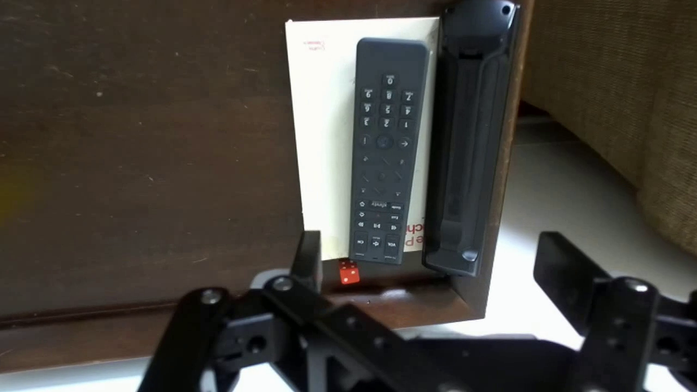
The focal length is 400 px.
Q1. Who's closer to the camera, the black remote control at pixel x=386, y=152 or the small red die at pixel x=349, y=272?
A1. black remote control

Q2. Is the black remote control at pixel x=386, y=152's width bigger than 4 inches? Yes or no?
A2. No

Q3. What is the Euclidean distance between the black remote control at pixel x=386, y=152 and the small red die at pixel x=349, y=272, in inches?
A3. 4.7

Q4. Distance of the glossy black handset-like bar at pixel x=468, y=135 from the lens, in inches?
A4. 10.7

